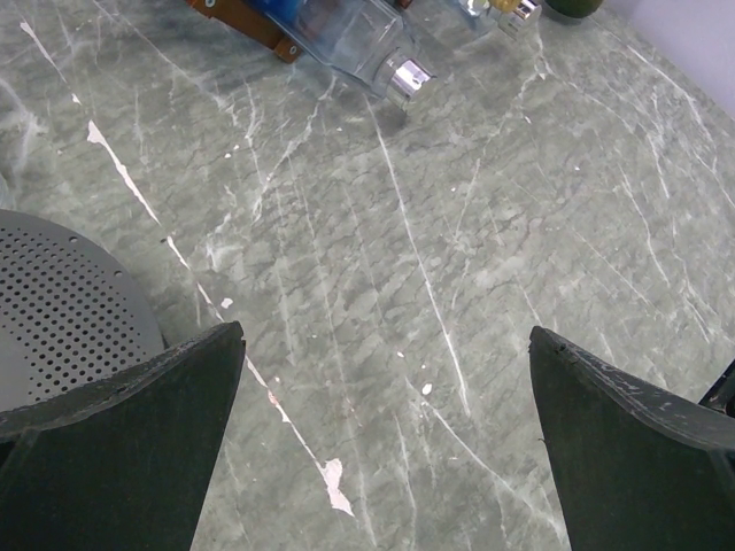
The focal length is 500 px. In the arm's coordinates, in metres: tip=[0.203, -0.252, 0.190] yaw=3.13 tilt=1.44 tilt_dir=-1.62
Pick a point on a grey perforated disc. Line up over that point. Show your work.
Grey perforated disc: at (32, 303)
Where the gripper would land: (316, 454)
Error right in the picture ≈ -0.146 m
Error up in the picture ≈ 0.045 m
Picture right, in the arm's axes = (cos(yaw), sin(yaw)) = (cos(3.13), sin(3.13)) = (-1.000, 0.012)
Picture up, in the arm's axes = (-sin(yaw), cos(yaw)) = (-0.012, -1.000)
Move = error right · picture right + error up · picture up = -0.146 · (-1.000, 0.012) + 0.045 · (-0.012, -1.000) = (0.145, -0.047) m
New position = tip + move = (0.203, -0.252) + (0.145, -0.047) = (0.348, -0.299) m
Distance to move = √(0.145² + (-0.047)²) = 0.152 m
Lined up to begin with (within 0.02 m)? 0.152 ≥ 0.02, so no
